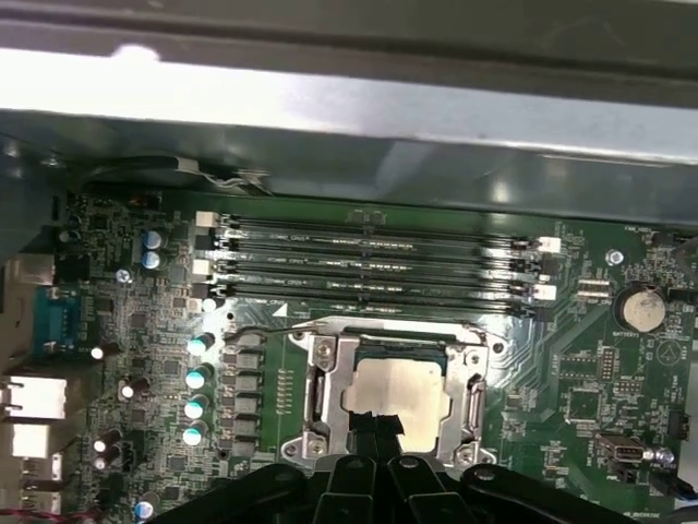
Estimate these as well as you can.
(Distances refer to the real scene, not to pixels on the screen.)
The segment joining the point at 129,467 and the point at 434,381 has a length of 0.146 m.
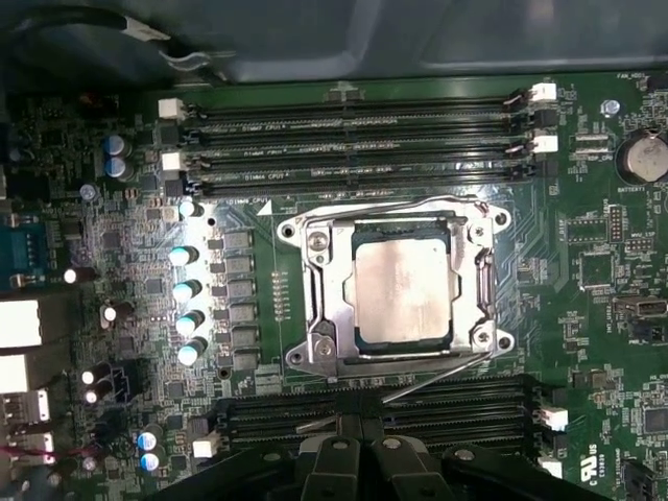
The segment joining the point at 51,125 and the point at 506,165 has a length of 0.197 m.
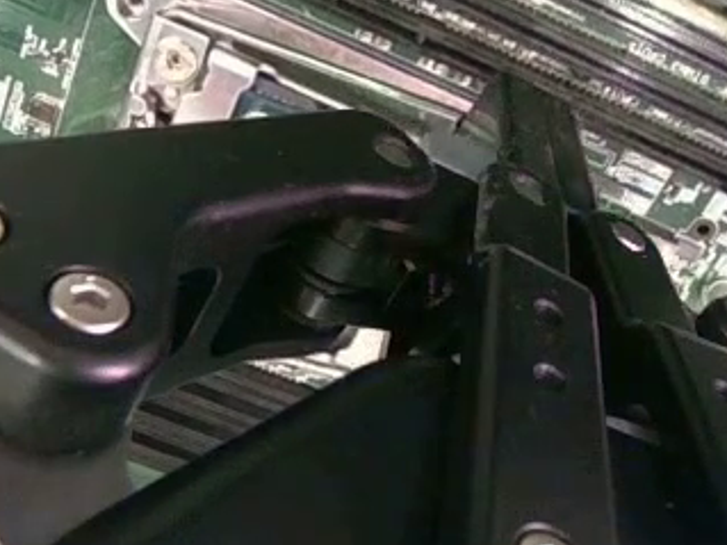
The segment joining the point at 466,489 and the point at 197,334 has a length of 0.039 m.
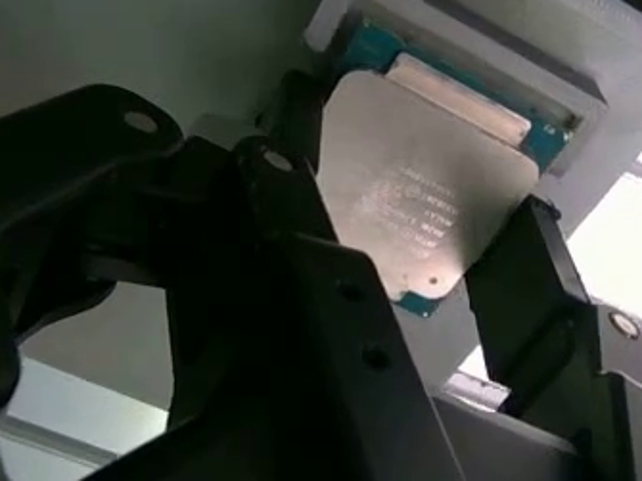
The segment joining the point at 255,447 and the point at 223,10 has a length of 0.099 m.
